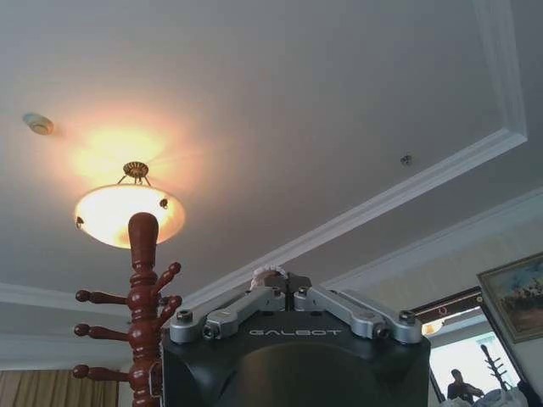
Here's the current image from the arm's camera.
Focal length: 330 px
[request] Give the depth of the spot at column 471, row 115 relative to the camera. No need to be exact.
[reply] about 2.2m
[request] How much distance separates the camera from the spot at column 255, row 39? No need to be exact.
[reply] about 1.5m
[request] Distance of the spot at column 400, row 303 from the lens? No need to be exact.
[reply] about 3.4m
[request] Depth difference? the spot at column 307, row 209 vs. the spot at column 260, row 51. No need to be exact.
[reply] about 1.2m
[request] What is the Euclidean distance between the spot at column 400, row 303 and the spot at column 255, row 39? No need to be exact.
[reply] about 2.9m
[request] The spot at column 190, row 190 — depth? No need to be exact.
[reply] about 2.3m
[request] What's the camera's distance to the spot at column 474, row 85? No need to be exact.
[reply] about 1.9m
